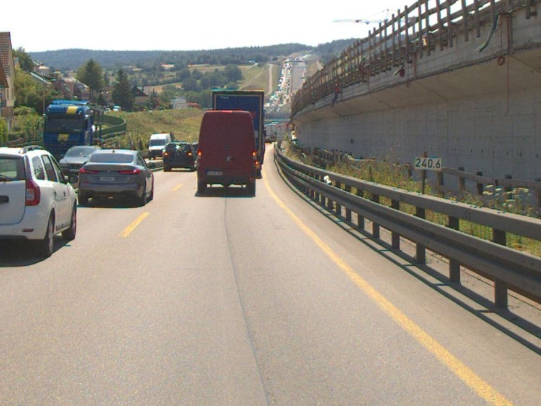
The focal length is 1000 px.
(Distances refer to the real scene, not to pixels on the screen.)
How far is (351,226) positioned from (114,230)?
4988 millimetres

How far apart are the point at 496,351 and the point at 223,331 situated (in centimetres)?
230

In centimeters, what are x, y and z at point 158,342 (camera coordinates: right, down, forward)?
(-91, 107, 807)

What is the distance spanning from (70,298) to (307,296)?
254 cm

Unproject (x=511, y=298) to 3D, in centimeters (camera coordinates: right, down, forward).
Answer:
(253, 95, 1066)

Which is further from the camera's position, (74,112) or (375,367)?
(74,112)

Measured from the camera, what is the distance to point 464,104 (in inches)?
1146

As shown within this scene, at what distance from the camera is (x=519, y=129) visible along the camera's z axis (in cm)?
2412

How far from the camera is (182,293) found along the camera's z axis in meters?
10.9

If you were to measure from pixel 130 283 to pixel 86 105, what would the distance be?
49309 mm

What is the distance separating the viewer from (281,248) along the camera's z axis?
1596 centimetres

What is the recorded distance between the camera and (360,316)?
31.7 ft

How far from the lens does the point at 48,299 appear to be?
10.3 metres

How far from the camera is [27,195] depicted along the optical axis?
43.3ft

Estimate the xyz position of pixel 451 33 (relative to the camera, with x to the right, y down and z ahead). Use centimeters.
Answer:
(462, -412, 2551)

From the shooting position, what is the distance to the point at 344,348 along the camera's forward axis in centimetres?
803

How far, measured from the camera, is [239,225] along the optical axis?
66.1 ft

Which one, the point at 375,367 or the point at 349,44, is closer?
the point at 375,367

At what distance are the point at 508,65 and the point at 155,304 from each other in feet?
46.3

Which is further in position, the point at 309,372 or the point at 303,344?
the point at 303,344

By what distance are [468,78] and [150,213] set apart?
897 cm

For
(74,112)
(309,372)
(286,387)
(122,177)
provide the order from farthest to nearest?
(74,112), (122,177), (309,372), (286,387)

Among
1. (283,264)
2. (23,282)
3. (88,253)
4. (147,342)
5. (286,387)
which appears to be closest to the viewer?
(286,387)
